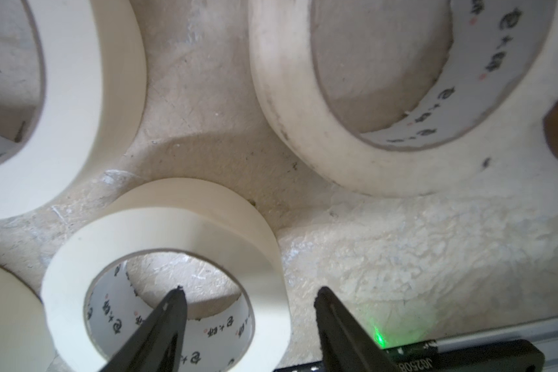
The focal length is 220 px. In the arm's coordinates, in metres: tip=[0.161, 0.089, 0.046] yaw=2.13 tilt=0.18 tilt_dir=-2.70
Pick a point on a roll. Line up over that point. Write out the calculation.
Roll: pixel (188, 215)
Spot straight below the gripper: (249, 291)
Error right in the picture ≈ -0.026 m
Error up in the picture ≈ 0.036 m
Picture right, in the arm's axes = (cos(yaw), sin(yaw)) = (cos(2.13), sin(2.13)) = (-0.531, 0.848)
Picture up, in the arm's axes = (-sin(yaw), cos(yaw)) = (-0.848, -0.531)
Move = error right × picture right + error up × picture up = -0.026 × (-0.531, 0.848) + 0.036 × (-0.848, -0.531) = (-0.017, -0.041) m
Target = tip + move = (0.161, 0.089) + (-0.017, -0.041) = (0.144, 0.048) m
Length of the move = √((-0.017)² + (-0.041)²) = 0.044 m
Lined up before the move (within 0.02 m)? 0.044 ≥ 0.02, so no
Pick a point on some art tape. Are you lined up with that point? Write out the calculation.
Art tape: pixel (497, 89)
Spot straight below the gripper: (249, 291)
Error right in the picture ≈ 0.093 m
Error up in the picture ≈ 0.082 m
Picture right, in the arm's axes = (cos(yaw), sin(yaw)) = (cos(2.13), sin(2.13)) = (-0.531, 0.848)
Picture up, in the arm's axes = (-sin(yaw), cos(yaw)) = (-0.848, -0.531)
Move = error right × picture right + error up × picture up = 0.093 × (-0.531, 0.848) + 0.082 × (-0.848, -0.531) = (-0.119, 0.035) m
Target = tip + move = (0.161, 0.089) + (-0.119, 0.035) = (0.042, 0.124) m
Length of the move = √((-0.119)² + 0.035²) = 0.124 m
Lined up (within 0.02 m)? 0.124 ≥ 0.02, so no
